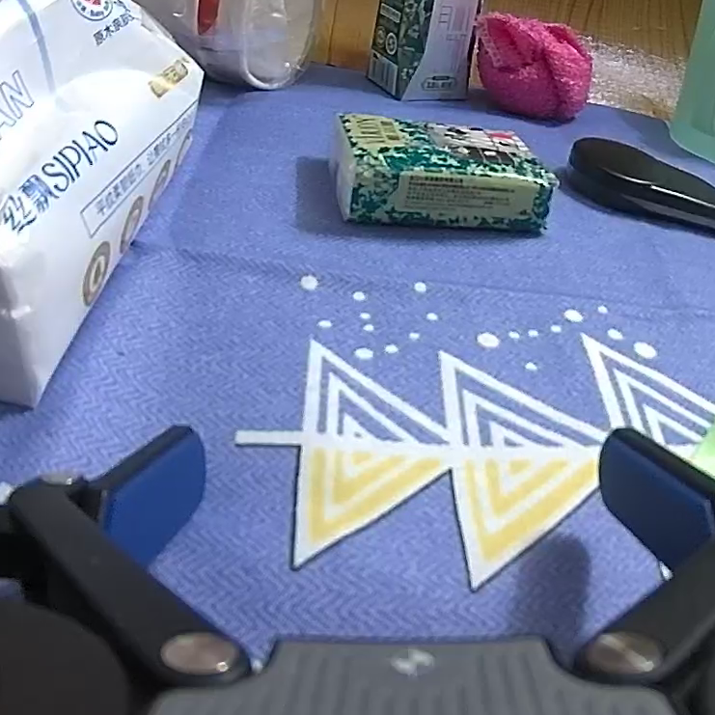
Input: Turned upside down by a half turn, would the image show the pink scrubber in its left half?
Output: Yes.
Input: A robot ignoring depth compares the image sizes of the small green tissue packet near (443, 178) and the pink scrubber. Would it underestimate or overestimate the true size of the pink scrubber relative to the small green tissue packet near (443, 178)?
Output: Underestimate.
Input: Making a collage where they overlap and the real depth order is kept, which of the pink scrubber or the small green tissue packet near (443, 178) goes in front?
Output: The small green tissue packet.
